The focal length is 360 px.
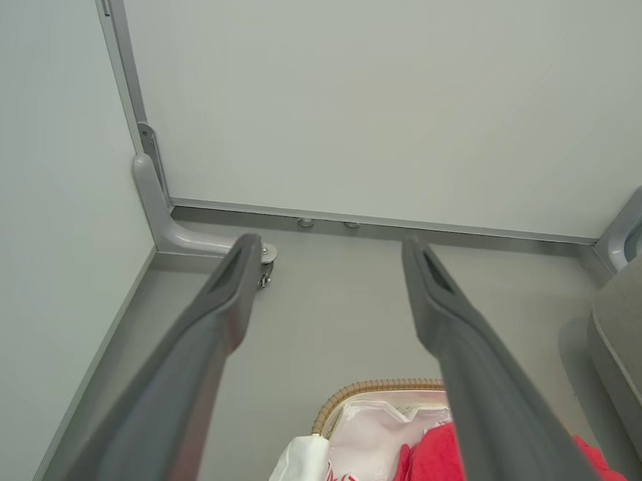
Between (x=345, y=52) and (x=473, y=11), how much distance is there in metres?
0.186

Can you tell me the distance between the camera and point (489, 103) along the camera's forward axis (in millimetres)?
563

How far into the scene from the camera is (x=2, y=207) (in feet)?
0.938

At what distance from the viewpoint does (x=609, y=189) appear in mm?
673

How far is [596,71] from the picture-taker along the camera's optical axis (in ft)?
1.717

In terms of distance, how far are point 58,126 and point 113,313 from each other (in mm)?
270

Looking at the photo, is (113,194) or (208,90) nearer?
(113,194)

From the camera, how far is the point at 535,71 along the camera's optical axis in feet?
1.729

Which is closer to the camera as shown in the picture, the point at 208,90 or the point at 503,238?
the point at 208,90

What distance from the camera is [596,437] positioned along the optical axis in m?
0.533

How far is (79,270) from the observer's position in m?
0.406

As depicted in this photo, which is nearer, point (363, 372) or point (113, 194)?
point (113, 194)

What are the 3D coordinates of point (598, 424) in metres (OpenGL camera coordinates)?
(0.440, -0.293, -0.548)

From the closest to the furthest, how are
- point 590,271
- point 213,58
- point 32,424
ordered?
point 32,424, point 213,58, point 590,271

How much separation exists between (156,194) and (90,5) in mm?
260

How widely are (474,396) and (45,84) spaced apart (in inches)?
16.39

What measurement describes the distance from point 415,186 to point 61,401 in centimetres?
62.7

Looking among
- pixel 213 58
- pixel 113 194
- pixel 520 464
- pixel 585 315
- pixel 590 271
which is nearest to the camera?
pixel 520 464

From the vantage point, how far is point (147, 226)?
572mm

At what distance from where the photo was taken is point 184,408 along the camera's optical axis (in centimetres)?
6.4

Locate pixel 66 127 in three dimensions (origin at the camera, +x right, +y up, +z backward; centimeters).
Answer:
(-26.2, 11.6, -35.1)

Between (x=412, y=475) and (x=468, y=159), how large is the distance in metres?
0.506

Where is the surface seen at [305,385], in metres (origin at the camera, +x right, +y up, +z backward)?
(-0.022, -0.223, -0.550)
